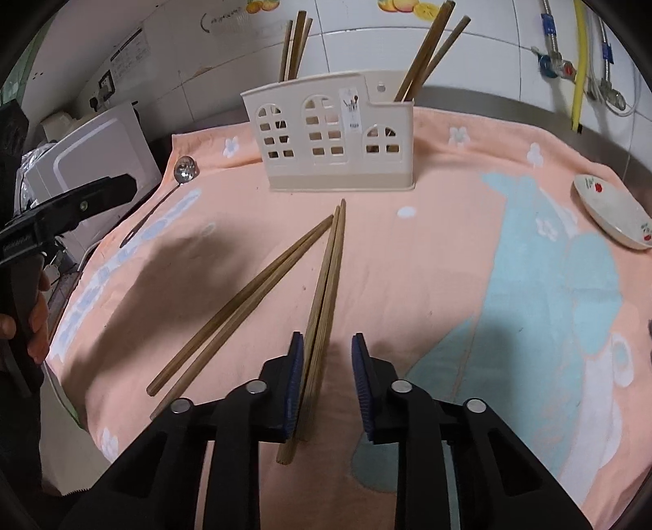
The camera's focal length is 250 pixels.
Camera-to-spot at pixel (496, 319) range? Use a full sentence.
The spot at pixel (496, 319) appears at a camera distance of 14.6cm.

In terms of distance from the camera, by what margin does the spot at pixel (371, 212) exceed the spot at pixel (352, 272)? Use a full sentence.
The front-to-back separation from the spot at pixel (352, 272) back to the spot at pixel (371, 212) is 5.5cm.

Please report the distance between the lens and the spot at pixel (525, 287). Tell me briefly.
The spot at pixel (525, 287) sits 15.7cm from the camera.

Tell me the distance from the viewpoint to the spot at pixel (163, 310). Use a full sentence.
The image puts the spot at pixel (163, 310) at a depth of 20.5cm.

